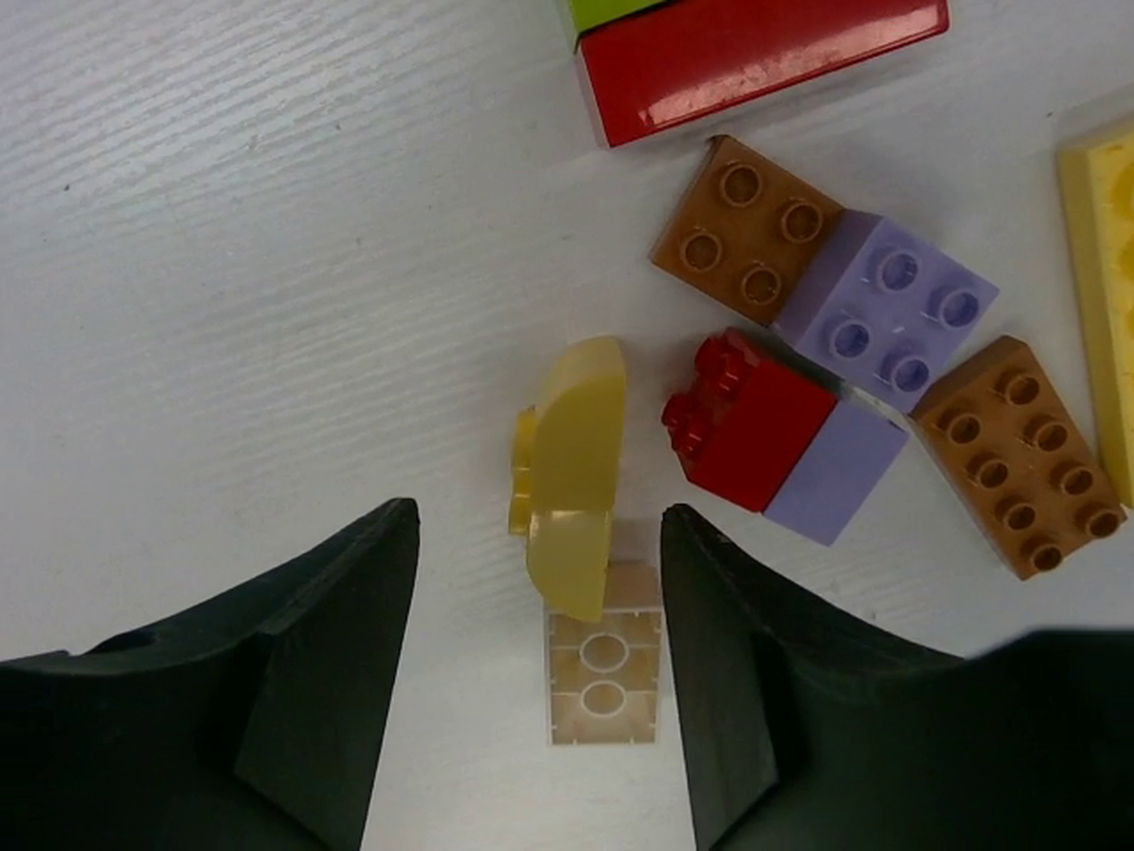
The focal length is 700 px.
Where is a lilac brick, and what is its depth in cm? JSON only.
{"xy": [883, 309], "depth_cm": 14.1}
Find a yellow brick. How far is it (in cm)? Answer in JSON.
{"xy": [1095, 163], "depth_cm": 14.8}
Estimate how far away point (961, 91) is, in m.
0.151
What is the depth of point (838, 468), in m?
0.151
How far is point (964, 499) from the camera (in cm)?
18.3
